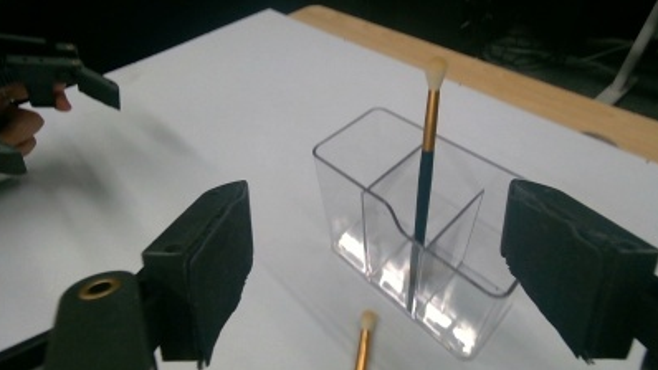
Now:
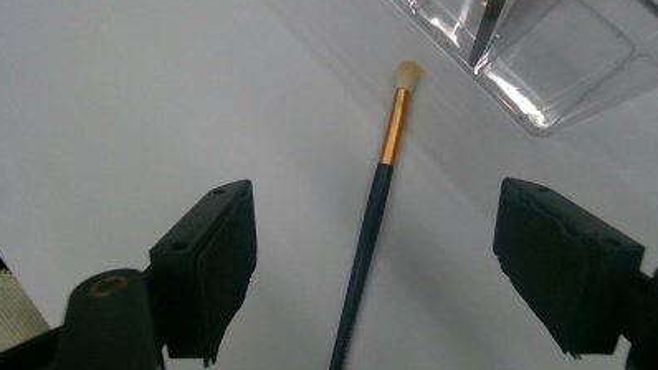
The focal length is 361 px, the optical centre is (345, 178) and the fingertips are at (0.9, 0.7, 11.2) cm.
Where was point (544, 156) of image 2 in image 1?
out of view
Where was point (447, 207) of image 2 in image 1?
out of view
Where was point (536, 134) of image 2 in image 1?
[463, 359]
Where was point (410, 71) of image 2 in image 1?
[370, 317]
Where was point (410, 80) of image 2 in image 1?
[370, 322]
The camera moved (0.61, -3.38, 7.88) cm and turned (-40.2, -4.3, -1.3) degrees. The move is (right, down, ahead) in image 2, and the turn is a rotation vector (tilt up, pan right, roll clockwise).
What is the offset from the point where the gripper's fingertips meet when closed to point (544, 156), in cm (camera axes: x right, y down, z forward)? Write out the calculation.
In image 1: out of view, so can't triangulate
Depth ≈ 15.7 cm
Right of the camera ≈ 8.8 cm
Down from the camera ≈ -1.0 cm
Offset = (right, down, depth) - fingertips = (8.8, -1.0, 15.7) - (0.9, 0.7, 11.2) = (7.9, -1.7, 4.5) cm
Between the fingers? no
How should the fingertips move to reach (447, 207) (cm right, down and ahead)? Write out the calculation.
In image 1: out of view, so can't triangulate
Depth ≈ 16.1 cm
Right of the camera = (x - centre x) * depth / focal length = (447 - 345) * 16.1 / 361 = 4.5 cm
Down from the camera = (y - centre y) * depth / focal length = (207 - 178) * 16.1 / 361 = 1.3 cm
Offset = (right, down, depth) - fingertips = (4.5, 1.3, 16.1) - (0.9, 0.7, 11.2) = (3.6, 0.6, 4.9) cm
Between the fingers? no
